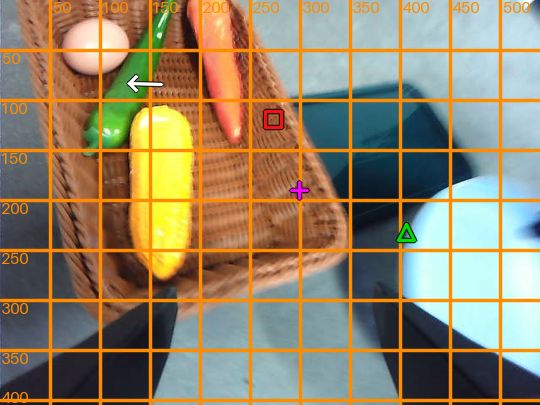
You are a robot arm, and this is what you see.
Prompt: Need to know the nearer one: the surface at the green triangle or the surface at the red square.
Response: the surface at the red square

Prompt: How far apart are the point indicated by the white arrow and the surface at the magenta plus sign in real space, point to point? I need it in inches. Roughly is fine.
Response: 7 in

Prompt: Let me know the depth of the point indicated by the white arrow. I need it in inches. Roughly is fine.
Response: 13 in

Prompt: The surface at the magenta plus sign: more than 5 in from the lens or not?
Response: yep

